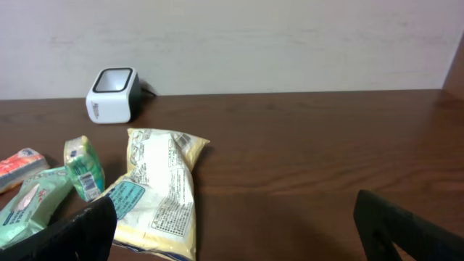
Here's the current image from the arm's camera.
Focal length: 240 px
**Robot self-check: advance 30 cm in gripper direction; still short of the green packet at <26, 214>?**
Nope.

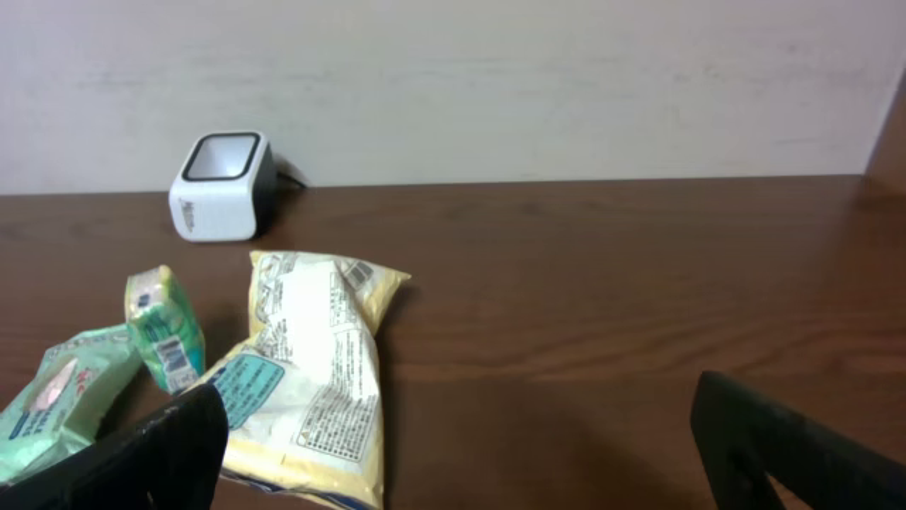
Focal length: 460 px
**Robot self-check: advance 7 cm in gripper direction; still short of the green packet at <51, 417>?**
Yep.

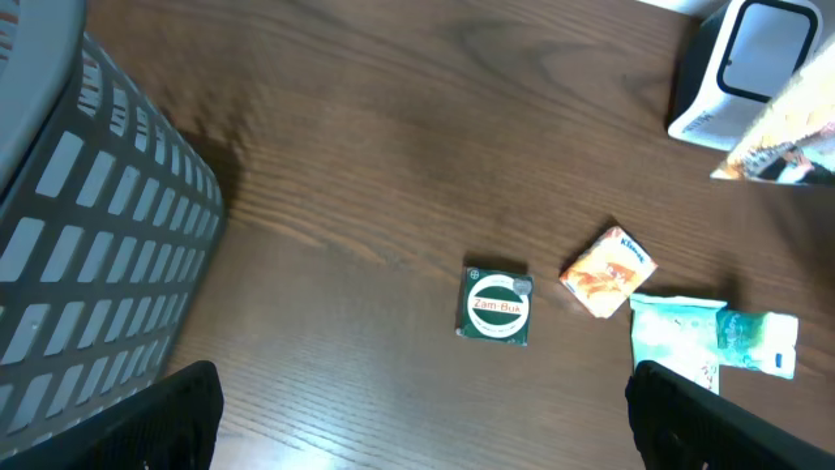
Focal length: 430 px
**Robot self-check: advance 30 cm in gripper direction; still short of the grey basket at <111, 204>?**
Nope.

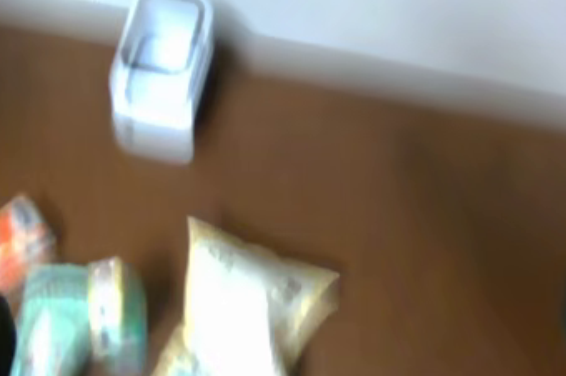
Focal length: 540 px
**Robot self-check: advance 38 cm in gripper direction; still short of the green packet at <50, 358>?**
Nope.

